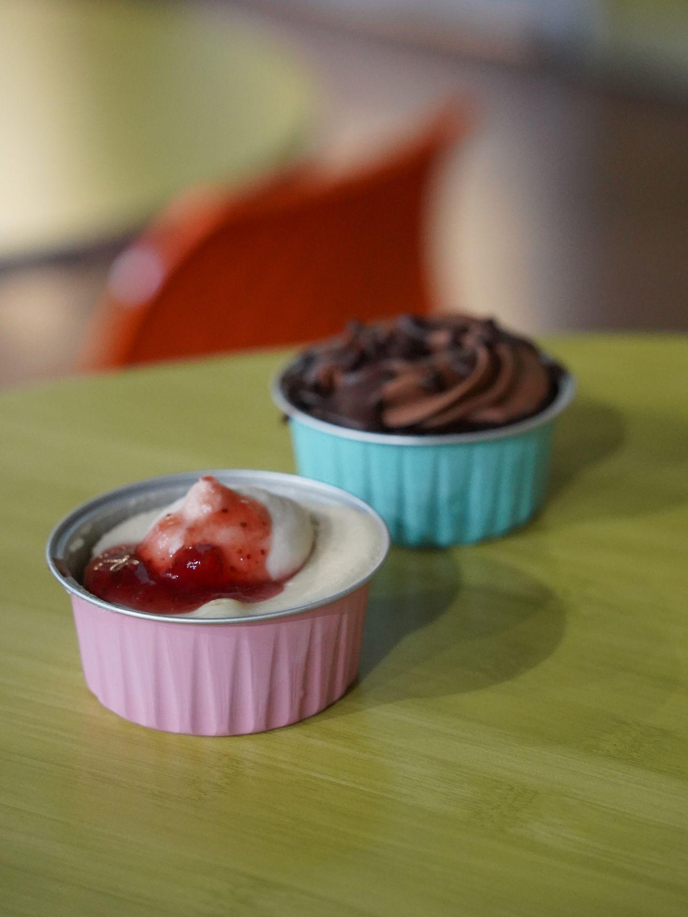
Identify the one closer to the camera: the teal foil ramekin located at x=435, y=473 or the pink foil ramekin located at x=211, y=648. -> Should be the pink foil ramekin.
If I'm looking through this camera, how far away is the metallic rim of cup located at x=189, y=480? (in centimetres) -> Looks like 45.2 cm.
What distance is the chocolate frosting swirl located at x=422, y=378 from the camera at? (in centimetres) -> That's 47.9 cm.
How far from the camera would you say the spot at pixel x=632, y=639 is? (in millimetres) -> 439 mm from the camera.
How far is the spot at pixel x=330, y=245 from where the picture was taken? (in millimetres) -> It's roughly 712 mm from the lens.
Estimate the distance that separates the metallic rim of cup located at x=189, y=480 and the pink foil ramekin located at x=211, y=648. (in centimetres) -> That's roughly 7.1 cm.
